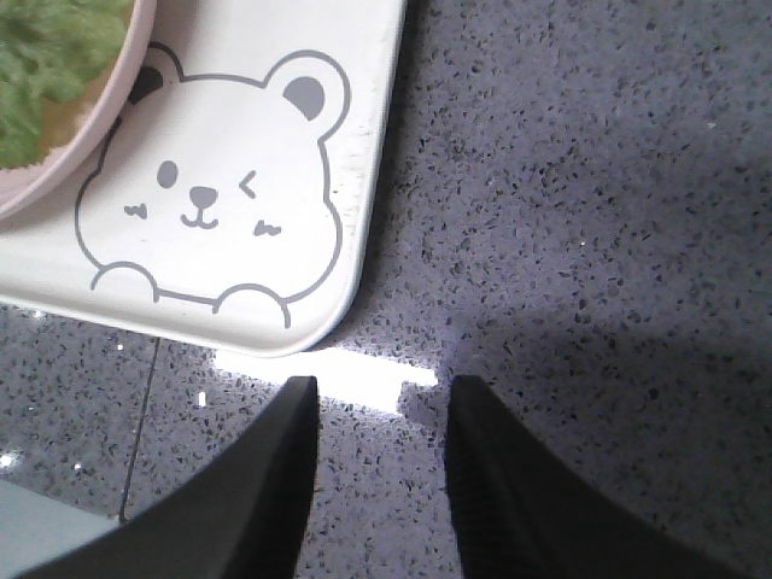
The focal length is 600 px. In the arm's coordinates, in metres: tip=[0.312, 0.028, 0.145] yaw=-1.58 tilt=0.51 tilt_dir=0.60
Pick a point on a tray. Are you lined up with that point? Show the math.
Tray: at (210, 228)
Spot straight below the gripper: (458, 372)
Gap right in the image ≈ -0.094 m
Gap up in the image ≈ 0.050 m
Image right, in the arm's axes = (cos(yaw), sin(yaw)) = (cos(-1.58), sin(-1.58)) = (-0.009, -1.000)
Image up, in the arm's axes = (-sin(yaw), cos(yaw)) = (1.000, -0.009)
Move = gap right * image right + gap up * image up = -0.094 * (-0.009, -1.000) + 0.050 * (1.000, -0.009) = (0.051, 0.094) m
Target = tip + move = (0.312, 0.028) + (0.051, 0.094) = (0.363, 0.122) m
Distance to move = sqrt(0.051^2 + 0.094^2) = 0.107 m
Lined up (within 0.02 m)? 0.107 >= 0.02, so no
